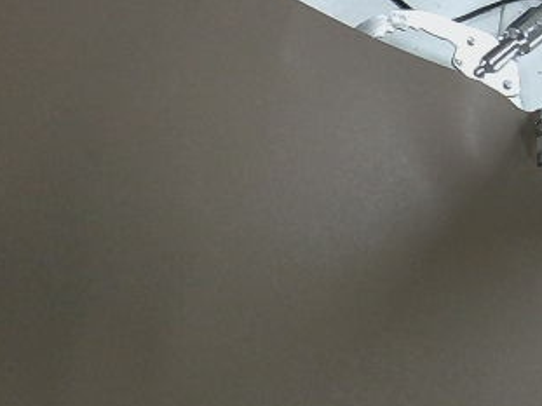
Prompt: What's the camera depth reading for the spot at (x=370, y=51)?
Response: 35.6 centimeters

Prompt: How much distance separates the camera from the spot at (x=230, y=293)?
Response: 28.5 centimeters

Prompt: Camera distance of the spot at (x=77, y=77)?
Response: 29.6 centimeters

Prompt: Along the viewing direction, how far away is the spot at (x=342, y=304)?
Response: 29.9 centimeters

Prompt: How far away does the spot at (x=117, y=340) sit from the point where this was shot?
Response: 26.3 centimeters

Prompt: the depth at the spot at (x=126, y=234)?
Response: 27.9 centimeters

